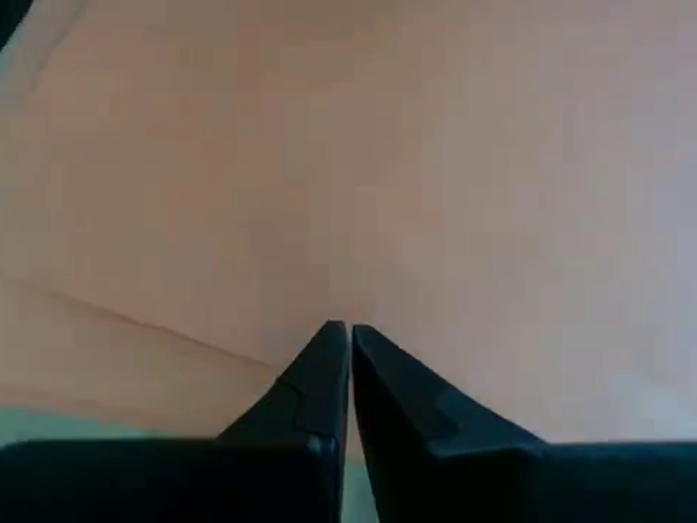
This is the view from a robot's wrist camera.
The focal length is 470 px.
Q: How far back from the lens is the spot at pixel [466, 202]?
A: About 0.14 metres.
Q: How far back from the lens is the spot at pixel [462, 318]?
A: About 0.12 metres.
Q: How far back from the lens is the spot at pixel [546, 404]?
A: About 0.12 metres.
